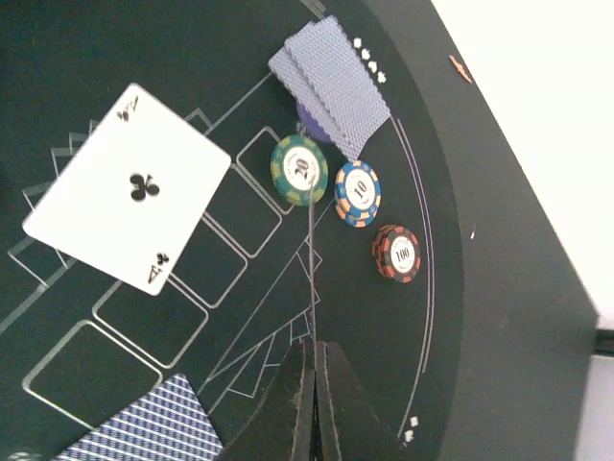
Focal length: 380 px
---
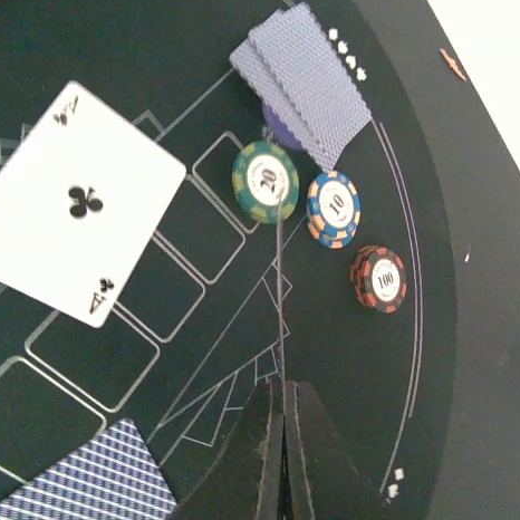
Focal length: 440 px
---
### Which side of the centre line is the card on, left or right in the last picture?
left

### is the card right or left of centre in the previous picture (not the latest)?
left

